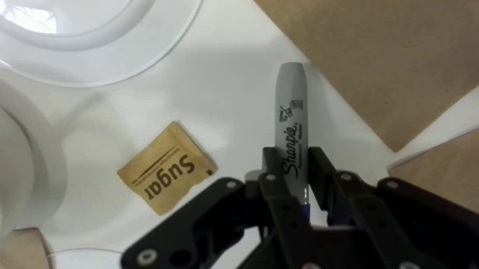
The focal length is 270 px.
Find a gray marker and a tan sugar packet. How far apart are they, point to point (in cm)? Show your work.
Gray marker: at (292, 84), depth ≈ 16.8 cm
Tan sugar packet: at (172, 165), depth ≈ 20.0 cm
Offset in the image plane ≈ 9.7 cm
Depth offset = 20.0 - 16.8 = 3.2 cm
Straight-line distance = √(offset in the image plane² + depth offset²) = √(9.7² + 3.2²) = 10.2 cm
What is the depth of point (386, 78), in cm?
18.0
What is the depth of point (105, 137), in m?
0.198
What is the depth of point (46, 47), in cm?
17.7
